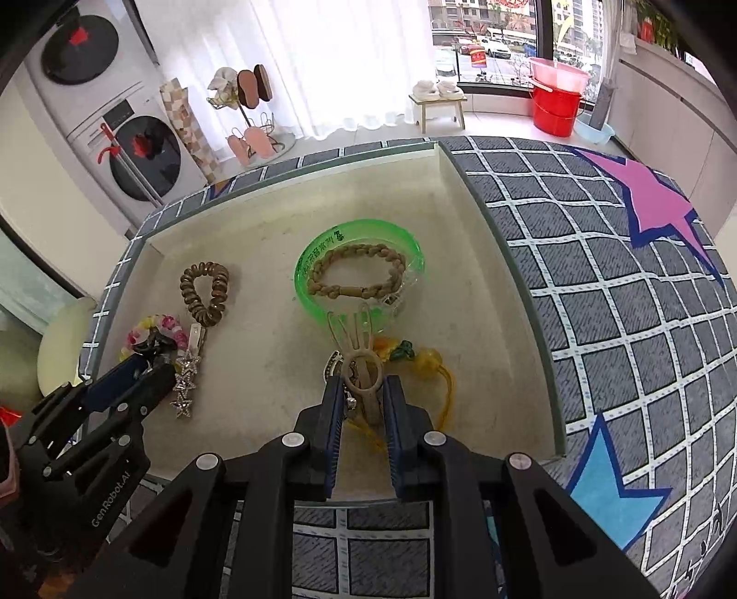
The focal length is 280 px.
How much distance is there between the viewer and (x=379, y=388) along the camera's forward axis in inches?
4.80

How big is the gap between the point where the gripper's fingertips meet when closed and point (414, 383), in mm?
25

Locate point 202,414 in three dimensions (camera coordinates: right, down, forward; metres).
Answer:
(-0.095, 0.060, 0.144)

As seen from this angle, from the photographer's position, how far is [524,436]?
10.6 cm

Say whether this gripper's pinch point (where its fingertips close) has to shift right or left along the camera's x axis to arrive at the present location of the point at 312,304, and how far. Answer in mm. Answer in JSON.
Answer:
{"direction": "left", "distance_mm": 26}

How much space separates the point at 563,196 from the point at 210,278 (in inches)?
11.46

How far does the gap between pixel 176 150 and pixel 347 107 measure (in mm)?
1018

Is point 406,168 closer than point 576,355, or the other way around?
point 576,355

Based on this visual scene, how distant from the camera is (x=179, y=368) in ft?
0.503

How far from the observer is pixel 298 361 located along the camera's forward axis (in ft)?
0.487

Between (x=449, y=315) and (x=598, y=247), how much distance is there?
0.420 feet

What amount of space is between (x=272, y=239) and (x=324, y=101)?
1.583 metres

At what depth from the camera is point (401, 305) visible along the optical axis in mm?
153

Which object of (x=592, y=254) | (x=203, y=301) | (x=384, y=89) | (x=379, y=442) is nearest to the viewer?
(x=379, y=442)

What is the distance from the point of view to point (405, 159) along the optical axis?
0.605 feet

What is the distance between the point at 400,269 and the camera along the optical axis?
0.141m

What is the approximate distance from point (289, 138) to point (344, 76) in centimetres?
54.5

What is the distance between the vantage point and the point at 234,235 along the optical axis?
21.8 centimetres

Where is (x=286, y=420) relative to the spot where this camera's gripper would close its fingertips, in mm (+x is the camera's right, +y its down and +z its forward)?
(-39, 17, 4)

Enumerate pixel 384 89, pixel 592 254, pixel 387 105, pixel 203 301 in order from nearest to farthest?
pixel 592 254 → pixel 203 301 → pixel 384 89 → pixel 387 105

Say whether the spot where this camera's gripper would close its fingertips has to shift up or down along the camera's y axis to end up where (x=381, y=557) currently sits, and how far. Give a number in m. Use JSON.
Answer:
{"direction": "down", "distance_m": 0.074}

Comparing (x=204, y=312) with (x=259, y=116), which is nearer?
(x=204, y=312)

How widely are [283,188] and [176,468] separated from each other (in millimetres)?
213

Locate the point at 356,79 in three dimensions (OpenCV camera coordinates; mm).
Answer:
(-22, -1275, 1146)

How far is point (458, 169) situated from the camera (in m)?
0.156

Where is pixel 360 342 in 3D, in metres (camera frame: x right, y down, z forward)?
(0.000, 0.013, 0.133)
